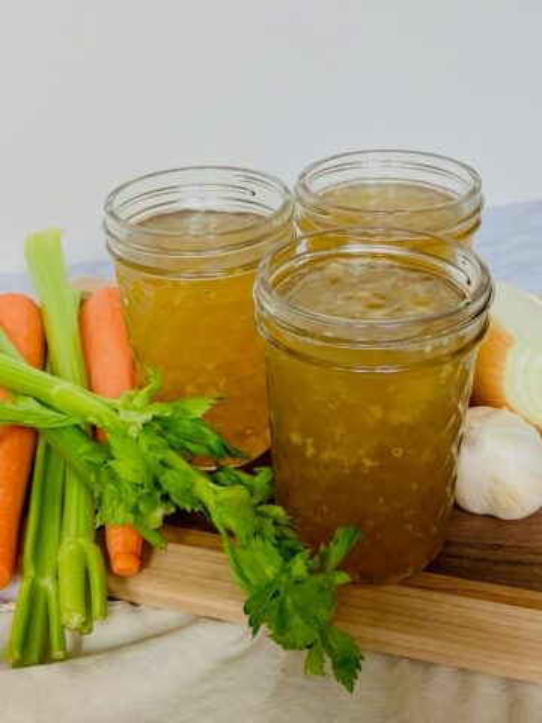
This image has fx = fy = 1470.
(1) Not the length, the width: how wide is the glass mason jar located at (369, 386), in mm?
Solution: About 65 millimetres, judging by the image.
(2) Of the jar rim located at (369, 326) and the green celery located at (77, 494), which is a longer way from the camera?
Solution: The green celery is the more distant one.
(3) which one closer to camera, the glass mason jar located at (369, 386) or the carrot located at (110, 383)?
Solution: Should be the glass mason jar.
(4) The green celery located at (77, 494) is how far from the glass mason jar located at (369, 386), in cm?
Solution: Around 13.3 centimetres.
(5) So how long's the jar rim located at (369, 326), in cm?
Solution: About 7.4 centimetres, I think.
